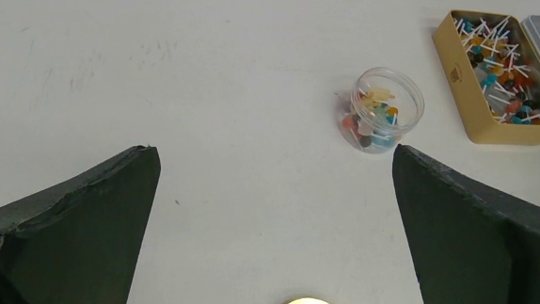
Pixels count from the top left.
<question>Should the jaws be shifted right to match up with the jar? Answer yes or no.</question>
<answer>yes</answer>
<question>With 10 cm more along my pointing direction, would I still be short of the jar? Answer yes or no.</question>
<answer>yes</answer>
